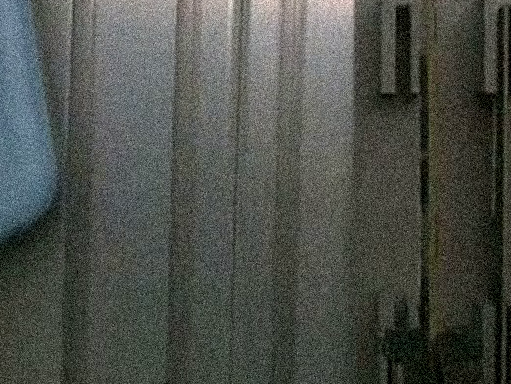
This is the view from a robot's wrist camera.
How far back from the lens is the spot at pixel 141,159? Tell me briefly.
Close to 304 mm.
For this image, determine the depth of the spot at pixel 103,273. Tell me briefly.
310 mm.
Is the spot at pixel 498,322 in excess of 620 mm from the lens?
no
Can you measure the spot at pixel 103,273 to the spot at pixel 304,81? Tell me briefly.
Approximately 105 mm.
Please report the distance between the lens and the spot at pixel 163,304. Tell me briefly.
309 mm or so.
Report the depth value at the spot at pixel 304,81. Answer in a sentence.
The depth is 293 mm.
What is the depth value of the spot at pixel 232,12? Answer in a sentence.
Its depth is about 295 mm.
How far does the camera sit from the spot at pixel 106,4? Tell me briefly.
Depth: 300 mm.
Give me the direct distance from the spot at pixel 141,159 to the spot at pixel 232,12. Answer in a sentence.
I'd say 65 mm.
